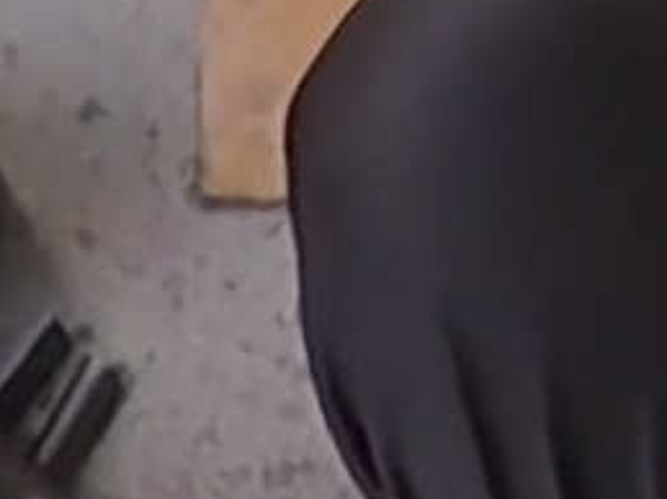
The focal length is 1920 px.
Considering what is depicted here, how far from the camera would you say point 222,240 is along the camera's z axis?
1018 mm

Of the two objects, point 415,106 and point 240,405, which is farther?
point 240,405

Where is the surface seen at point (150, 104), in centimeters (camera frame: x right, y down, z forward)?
(-10.1, -8.1, 106.6)

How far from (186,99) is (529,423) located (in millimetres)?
566

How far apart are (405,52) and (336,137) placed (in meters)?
0.031

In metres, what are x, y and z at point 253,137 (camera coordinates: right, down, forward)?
(-0.041, -0.058, 0.997)

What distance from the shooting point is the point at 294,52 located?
3.541 ft

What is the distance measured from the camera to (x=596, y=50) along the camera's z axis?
544 millimetres

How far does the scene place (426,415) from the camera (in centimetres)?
54.6

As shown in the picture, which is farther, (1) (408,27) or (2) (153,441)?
(2) (153,441)

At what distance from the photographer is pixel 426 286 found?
1.725 feet

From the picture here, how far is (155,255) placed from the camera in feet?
3.366

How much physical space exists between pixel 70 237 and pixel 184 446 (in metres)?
0.133

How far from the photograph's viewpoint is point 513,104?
1.751ft

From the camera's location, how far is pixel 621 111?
0.538 metres

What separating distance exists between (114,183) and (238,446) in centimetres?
16.3

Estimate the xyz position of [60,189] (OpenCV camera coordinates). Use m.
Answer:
(-0.149, -0.033, 1.045)

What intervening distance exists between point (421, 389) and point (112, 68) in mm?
569

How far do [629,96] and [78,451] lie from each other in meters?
0.512

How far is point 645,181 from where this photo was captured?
1.740 ft
